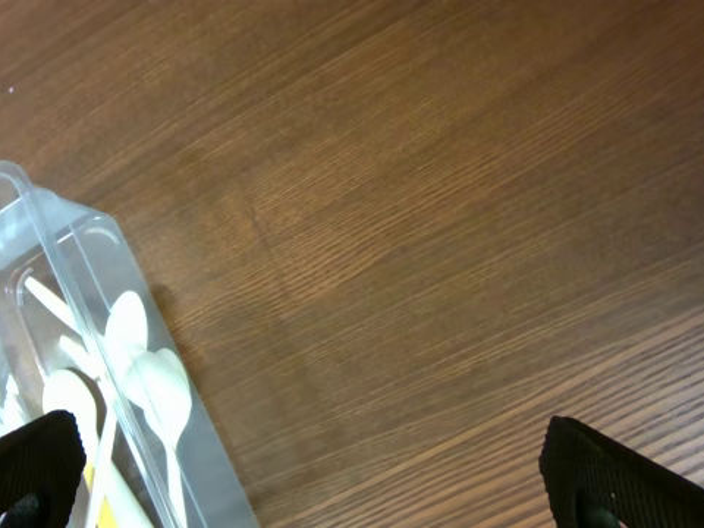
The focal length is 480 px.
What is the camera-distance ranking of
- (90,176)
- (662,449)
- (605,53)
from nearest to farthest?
(662,449)
(605,53)
(90,176)

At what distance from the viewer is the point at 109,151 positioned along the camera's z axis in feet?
1.163

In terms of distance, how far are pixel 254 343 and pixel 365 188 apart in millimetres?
132

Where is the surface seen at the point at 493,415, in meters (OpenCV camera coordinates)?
(0.087, 0.094, 0.303)

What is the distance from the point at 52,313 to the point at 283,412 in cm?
19.7

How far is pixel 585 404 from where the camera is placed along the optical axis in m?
0.297

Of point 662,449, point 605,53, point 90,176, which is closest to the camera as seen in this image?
point 662,449

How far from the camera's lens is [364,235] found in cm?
32.3

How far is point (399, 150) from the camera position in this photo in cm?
32.5

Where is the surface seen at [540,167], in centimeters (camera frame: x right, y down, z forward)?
(11.9, -6.1, 31.2)

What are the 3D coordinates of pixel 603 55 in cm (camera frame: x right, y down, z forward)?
(15.9, -13.3, 31.3)

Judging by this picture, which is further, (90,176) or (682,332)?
(90,176)

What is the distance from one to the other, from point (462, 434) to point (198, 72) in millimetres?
316

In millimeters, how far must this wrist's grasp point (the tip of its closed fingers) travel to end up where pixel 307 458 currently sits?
241

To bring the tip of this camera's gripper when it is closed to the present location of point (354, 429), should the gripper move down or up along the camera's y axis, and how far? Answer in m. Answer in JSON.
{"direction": "down", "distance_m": 0.073}

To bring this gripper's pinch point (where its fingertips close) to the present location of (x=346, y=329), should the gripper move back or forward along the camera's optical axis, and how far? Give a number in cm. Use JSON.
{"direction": "forward", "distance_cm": 22.4}

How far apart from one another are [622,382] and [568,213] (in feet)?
0.346

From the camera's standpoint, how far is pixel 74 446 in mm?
88

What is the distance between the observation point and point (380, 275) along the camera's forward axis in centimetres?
31.9

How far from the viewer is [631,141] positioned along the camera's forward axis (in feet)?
1.006

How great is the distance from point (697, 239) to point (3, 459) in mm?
347

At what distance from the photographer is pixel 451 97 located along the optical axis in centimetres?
32.3

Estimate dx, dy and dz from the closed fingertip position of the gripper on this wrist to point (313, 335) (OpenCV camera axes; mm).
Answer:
(-18, 14, 227)

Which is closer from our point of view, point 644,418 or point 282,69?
point 644,418

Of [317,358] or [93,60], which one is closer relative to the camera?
[317,358]

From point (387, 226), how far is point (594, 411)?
167mm

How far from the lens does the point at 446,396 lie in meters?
0.307
